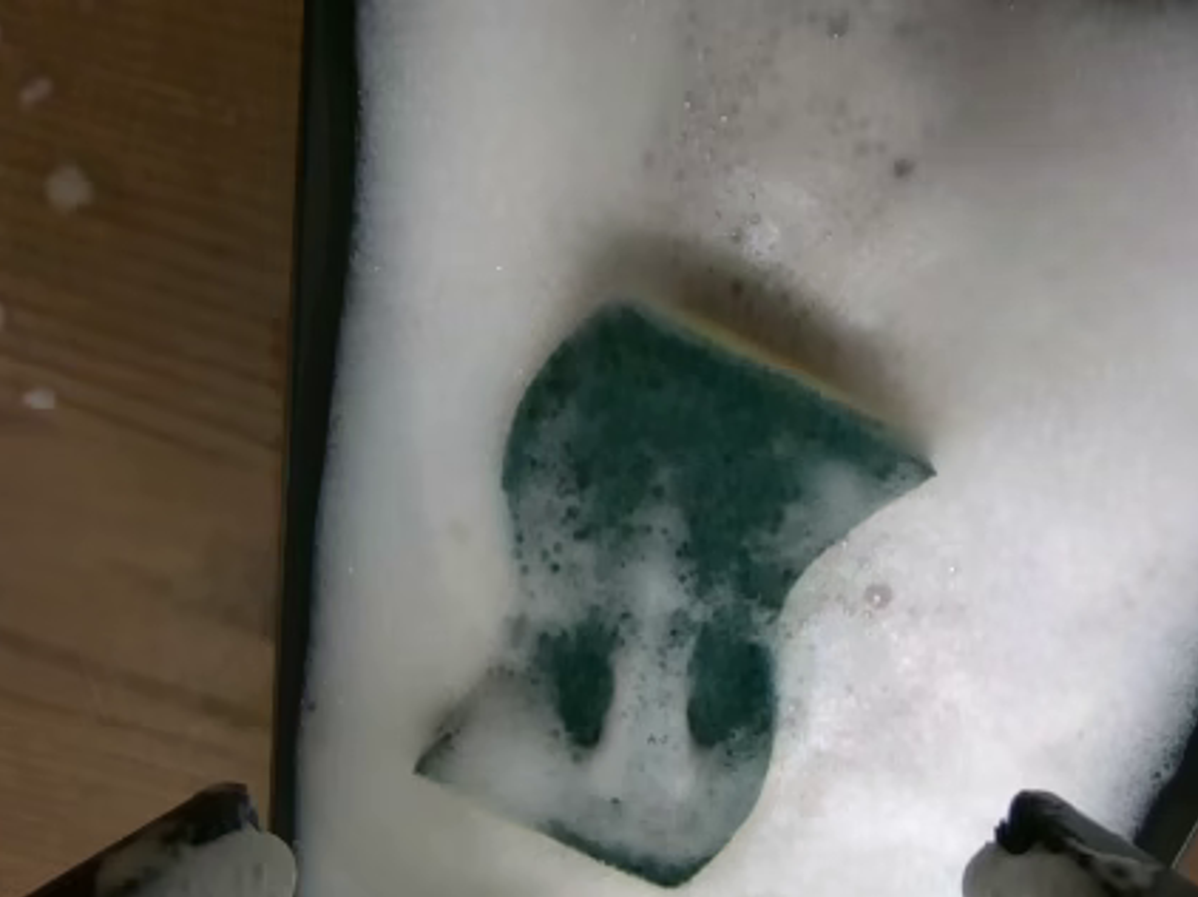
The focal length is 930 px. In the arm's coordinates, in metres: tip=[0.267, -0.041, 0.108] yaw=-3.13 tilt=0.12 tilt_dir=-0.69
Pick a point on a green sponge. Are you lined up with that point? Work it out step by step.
Green sponge: pixel (679, 580)
Spot straight below the gripper: (669, 496)
Offset right in the image ≈ 0.003 m
Offset up in the image ≈ -0.019 m
Image right, in the arm's axes = (cos(yaw), sin(yaw)) = (cos(-3.13), sin(-3.13)) = (-1.000, -0.012)
Image up, in the arm's axes = (-sin(yaw), cos(yaw)) = (0.012, -1.000)
Move = offset right × image right + offset up × image up = 0.003 × (-1.000, -0.012) + (-0.019) × (0.012, -1.000) = (-0.003, 0.019) m
Target = tip + move = (0.267, -0.041) + (-0.003, 0.019) = (0.264, -0.022) m
Length of the move = √((-0.003)² + 0.019²) = 0.019 m
Lined up (within 0.02 m)? 0.019 < 0.02, so yes
